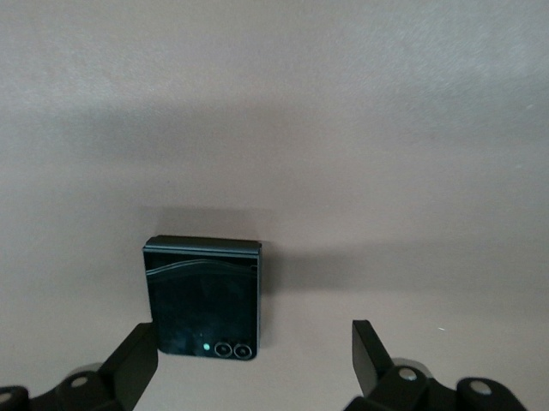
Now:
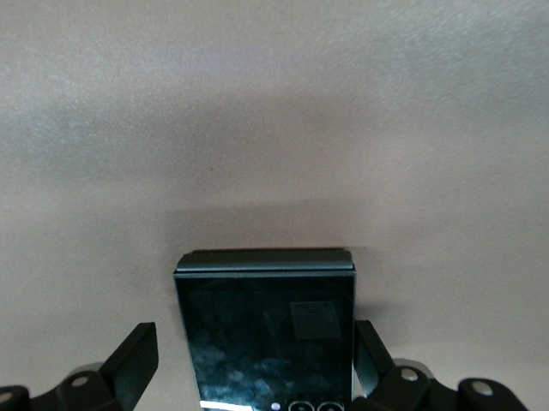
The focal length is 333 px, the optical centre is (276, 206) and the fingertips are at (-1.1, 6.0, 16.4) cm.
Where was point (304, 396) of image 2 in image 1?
[225, 339]
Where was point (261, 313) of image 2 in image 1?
[199, 279]
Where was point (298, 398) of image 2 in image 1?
[221, 341]
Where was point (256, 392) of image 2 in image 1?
[194, 335]
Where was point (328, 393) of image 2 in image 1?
[241, 338]
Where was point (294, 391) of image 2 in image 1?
[219, 336]
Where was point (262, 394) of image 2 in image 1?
[198, 337]
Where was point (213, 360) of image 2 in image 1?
[165, 310]
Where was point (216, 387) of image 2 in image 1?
[167, 330]
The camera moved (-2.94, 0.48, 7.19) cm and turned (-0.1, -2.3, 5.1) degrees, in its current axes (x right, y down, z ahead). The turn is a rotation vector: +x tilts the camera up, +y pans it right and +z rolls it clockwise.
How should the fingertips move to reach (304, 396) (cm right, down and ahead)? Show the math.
Match in image 1: (225, 339)
Lens distortion: small
Without the rotation = (225, 339) rotated by (0.1, 2.3, -5.1) degrees = (251, 341)
Shift in y = 341 - 396 = -55 px
Pixels from centre = 341 - 206 = 135 px
Depth = (focal length · move down - pixels from centre · move ahead) / shift = (333 · 0.48 - 135 · 7.19) / (-55) = (159.84 - 970.65) / (-55) = -810.81 / (-55) = 14.7 cm
Right of the camera = (x - centre x) · depth / focal length = (304 - 276) · 14.7 / 333 = 1.2 cm
Down from the camera = (y - centre y) · depth / focal length = (396 - 206) · 14.7 / 333 = 8.4 cm
From the fingertips = (right, down, depth) - fingertips = (1.2, 8.4, 14.7) - (-1.1, 6.0, 16.4) = (2.3, 2.4, -1.7) cm
Would closing now pinch that exact spot? no
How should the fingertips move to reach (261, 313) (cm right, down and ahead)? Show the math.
Match in image 1: (199, 279)
Lens distortion: small
Without the rotation = (199, 279) rotated by (0.1, 2.3, -5.1) degrees = (220, 284)
Shift in x = 220 - 261 = -41 px
Pixels from centre = 220 - 276 = -56 px
Depth = (focal length · move right - pixels from centre · move ahead) / shift = (333 · (-2.94) - (-56) · 7.19) / (-41) = (-979.02 - (-402.64)) / (-41) = -576.38 / (-41) = 14.1 cm
Right of the camera = (x - centre x) · depth / focal length = (261 - 276) · 14.1 / 333 = -0.6 cm
Down from the camera = (y - centre y) · depth / focal length = (313 - 206) · 14.1 / 333 = 4.5 cm
From the fingertips = (right, down, depth) - fingertips = (-0.6, 4.5, 14.1) - (-1.1, 6.0, 16.4) = (0.5, -1.5, -2.3) cm
Would closing now pinch that exact spot? maybe
